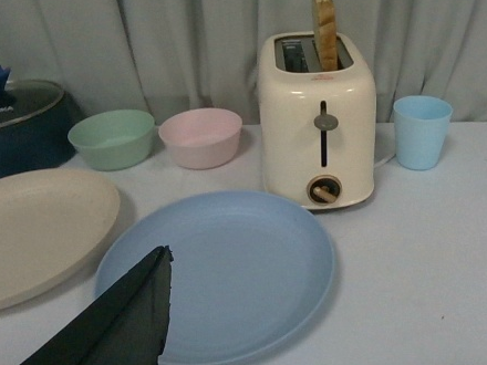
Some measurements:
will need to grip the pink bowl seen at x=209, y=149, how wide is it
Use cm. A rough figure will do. To grasp the pink bowl seen at x=209, y=149, the gripper must open about 11 cm.
